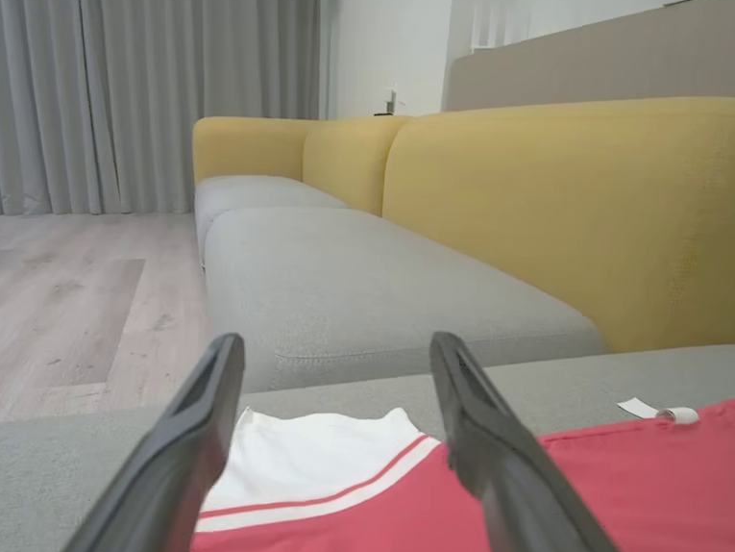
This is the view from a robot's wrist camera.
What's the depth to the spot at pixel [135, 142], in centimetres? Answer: That's 320.7 centimetres.
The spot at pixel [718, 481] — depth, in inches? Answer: 11.7 inches from the camera.
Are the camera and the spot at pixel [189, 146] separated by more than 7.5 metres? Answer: No
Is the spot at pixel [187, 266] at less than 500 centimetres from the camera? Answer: Yes
